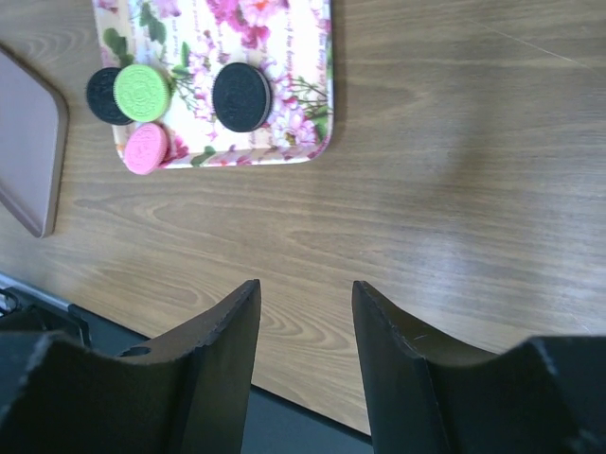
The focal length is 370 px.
- Where along the depth axis is the point at <460, 76>, counting from the camera? Measure in centimeters.
- ~19.8 cm
- Camera-to-point at <114, 104> range? Measure in centimeters.
- ~30.4 cm
- Not the pixel distance, the real one: how far is the lid @ <27, 161> from the point at <114, 104>? Measure in centimeters.
- ~22.1 cm
